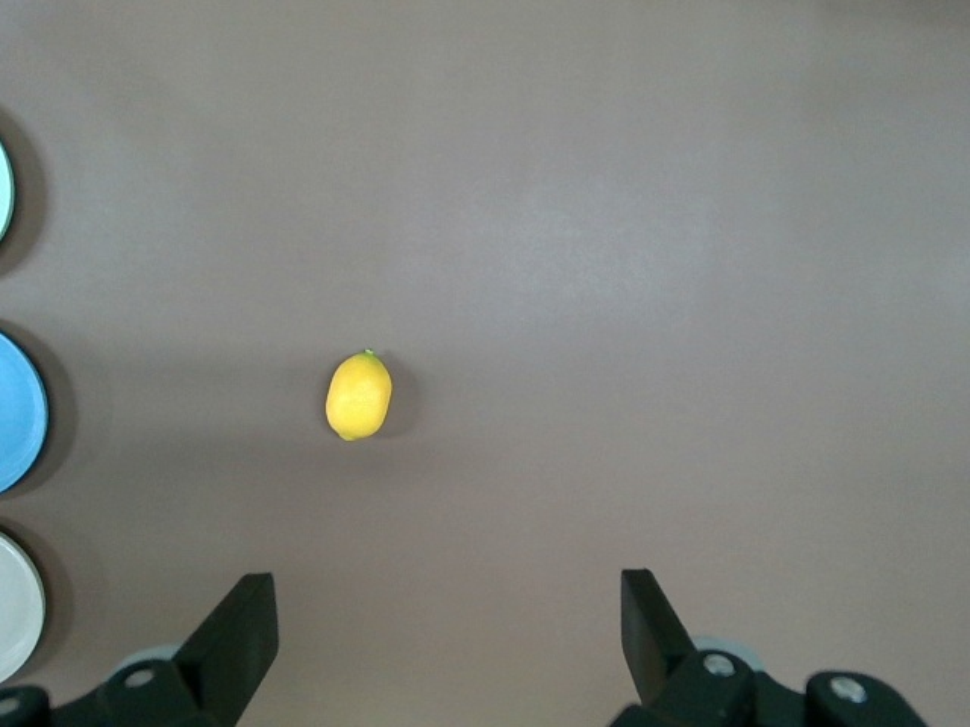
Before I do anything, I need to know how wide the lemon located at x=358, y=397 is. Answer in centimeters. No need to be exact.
6
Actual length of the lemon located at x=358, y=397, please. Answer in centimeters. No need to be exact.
9
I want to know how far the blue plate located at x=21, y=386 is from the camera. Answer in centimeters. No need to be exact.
60
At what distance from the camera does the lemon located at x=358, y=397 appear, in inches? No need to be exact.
22
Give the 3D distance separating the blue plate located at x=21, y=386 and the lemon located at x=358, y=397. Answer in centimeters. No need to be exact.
36
